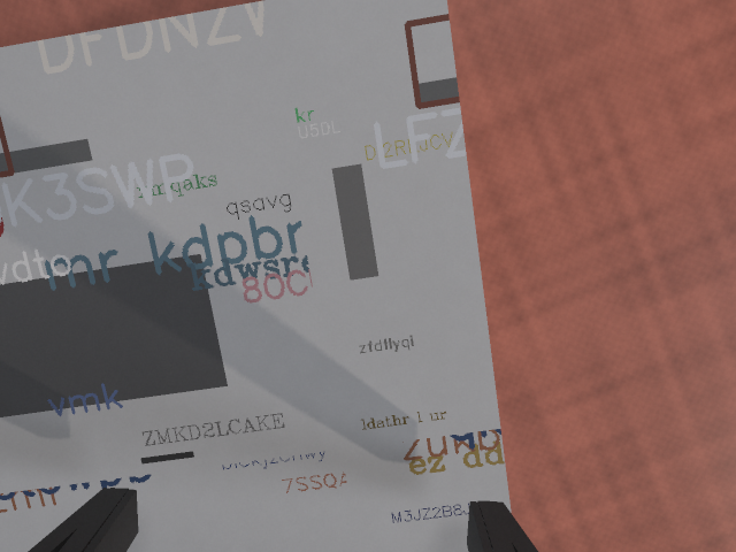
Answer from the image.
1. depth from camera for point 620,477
13.1 cm
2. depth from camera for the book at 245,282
11.4 cm
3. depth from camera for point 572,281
12.4 cm
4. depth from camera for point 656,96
11.7 cm
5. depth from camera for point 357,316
11.5 cm
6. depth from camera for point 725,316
12.4 cm
